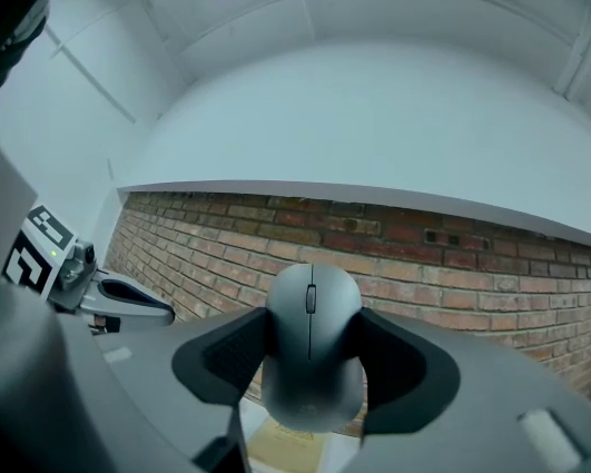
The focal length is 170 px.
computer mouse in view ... yes
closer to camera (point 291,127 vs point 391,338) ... point 391,338
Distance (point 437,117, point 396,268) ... 51.1 cm
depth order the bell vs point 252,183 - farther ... bell not visible
